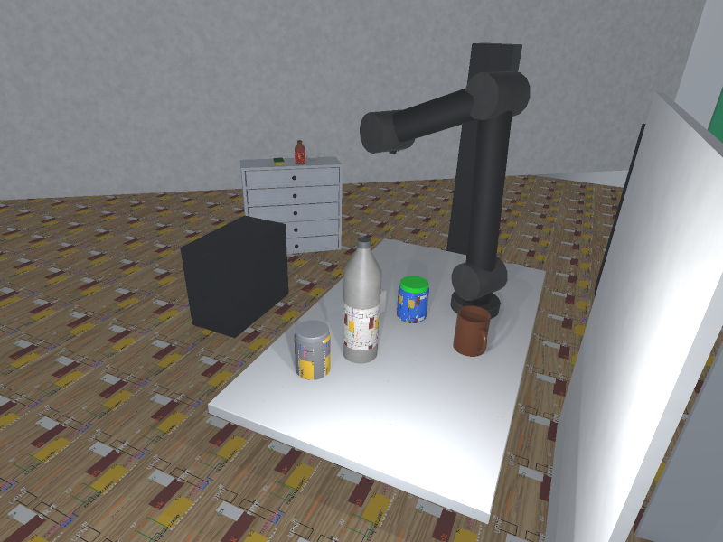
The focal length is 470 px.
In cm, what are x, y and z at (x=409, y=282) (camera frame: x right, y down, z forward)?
(13.3, 3.1, 130.9)

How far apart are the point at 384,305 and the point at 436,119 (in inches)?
20.75

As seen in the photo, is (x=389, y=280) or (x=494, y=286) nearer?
(x=494, y=286)

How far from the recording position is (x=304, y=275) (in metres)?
2.973

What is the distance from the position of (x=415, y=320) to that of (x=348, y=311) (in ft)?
0.915

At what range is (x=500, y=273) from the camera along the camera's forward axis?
1335 mm

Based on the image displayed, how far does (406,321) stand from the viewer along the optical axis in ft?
4.342

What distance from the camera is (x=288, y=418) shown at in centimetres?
99.2

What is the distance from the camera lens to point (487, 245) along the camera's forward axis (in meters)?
1.282

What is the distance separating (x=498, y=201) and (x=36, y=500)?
1702 mm

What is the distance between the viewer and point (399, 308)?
1.325 m

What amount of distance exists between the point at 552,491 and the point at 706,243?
1.235 metres

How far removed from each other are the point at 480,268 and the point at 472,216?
148 millimetres

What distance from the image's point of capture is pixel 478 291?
1300 mm

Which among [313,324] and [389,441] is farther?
[313,324]

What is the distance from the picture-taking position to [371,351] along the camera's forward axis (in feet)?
3.802

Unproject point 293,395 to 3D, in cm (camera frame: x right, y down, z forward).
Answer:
(-15.2, 27.6, 105.5)

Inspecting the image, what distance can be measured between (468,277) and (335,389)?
0.499m

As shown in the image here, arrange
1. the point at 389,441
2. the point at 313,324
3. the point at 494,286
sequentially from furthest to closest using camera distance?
the point at 494,286 → the point at 313,324 → the point at 389,441

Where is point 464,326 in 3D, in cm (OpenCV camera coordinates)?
(25.6, 13.7, 117.2)

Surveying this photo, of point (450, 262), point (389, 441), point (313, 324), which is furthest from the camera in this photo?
point (450, 262)

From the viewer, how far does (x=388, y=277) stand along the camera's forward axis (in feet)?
5.149
